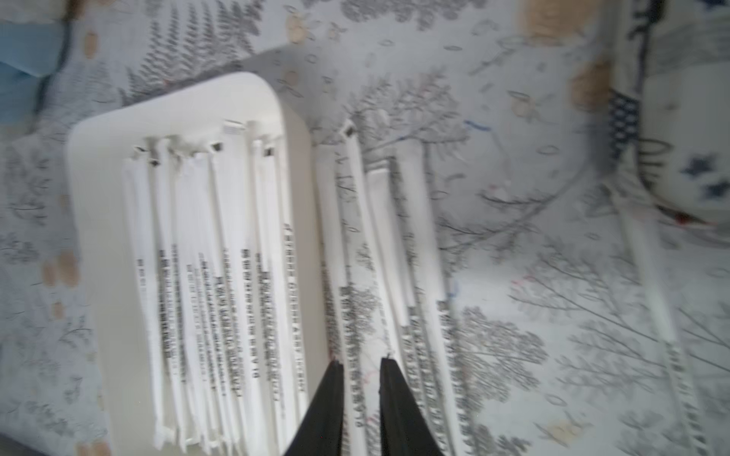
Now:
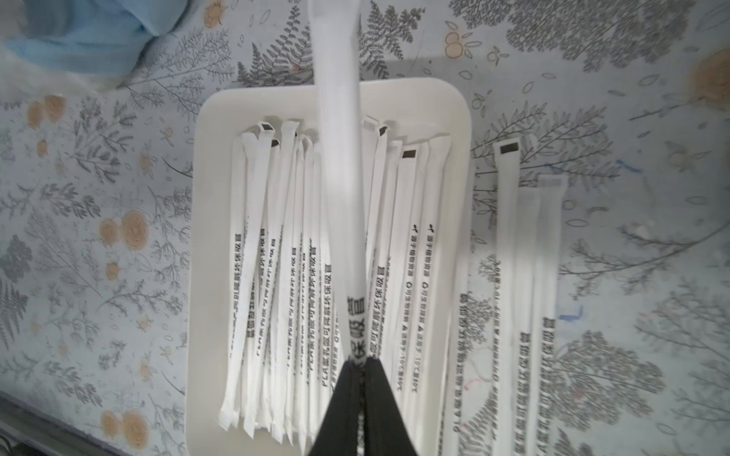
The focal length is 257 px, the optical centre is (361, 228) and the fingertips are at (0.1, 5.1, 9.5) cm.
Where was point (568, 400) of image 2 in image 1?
[459, 382]
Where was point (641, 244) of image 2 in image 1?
[502, 208]
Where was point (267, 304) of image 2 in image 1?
[174, 323]
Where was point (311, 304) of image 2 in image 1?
[212, 318]
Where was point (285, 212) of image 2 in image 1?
[176, 230]
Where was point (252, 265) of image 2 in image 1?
[154, 287]
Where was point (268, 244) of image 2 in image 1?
[167, 264]
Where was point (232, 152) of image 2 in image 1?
[120, 180]
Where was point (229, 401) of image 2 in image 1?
[160, 420]
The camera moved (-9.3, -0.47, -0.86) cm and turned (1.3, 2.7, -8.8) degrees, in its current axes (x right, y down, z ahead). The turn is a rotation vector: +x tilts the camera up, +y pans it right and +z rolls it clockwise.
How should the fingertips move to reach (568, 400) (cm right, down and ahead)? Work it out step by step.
Match in image 1: (459, 382)
Lens distortion: small
Without the rotation = (459, 382) rotated by (-1.3, -2.7, 8.8) degrees = (422, 400)
Shift in x = 422 - 568 = -146 px
Pixels from centre = 422 - 361 = 61 px
Depth = (focal length · move right - pixels from centre · move ahead) / shift = (257 · (-9.3) - 61 · (-0.86)) / (-146) = (-2390.1 - (-52.46)) / (-146) = -2337.64 / (-146) = 16.0 cm
Right of the camera ≈ 13.0 cm
Down from the camera ≈ 10.1 cm
Offset = (right, down, depth) - fingertips = (13.0, 10.1, 16.0) - (0.1, 5.1, 9.5) = (12.9, 5.0, 6.5) cm
If I closed now, would that point be between the fingertips? no
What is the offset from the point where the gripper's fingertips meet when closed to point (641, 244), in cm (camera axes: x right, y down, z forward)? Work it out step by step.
Match in image 1: (502, 208)
Lens distortion: small
Without the rotation = (502, 208) rotated by (-1.3, -2.7, 8.8) degrees = (488, 235)
Shift in x = 488 - 641 = -153 px
Pixels from centre = 488 - 361 = 127 px
Depth = (focal length · move right - pixels from centre · move ahead) / shift = (257 · (-9.3) - 127 · (-0.86)) / (-153) = (-2390.1 - (-109.22)) / (-153) = -2280.88 / (-153) = 14.9 cm
Right of the camera ≈ 16.4 cm
Down from the camera ≈ 0.9 cm
Offset = (right, down, depth) - fingertips = (16.4, 0.9, 14.9) - (0.1, 5.1, 9.5) = (16.3, -4.2, 5.4) cm
If I closed now, would that point be between the fingertips? no
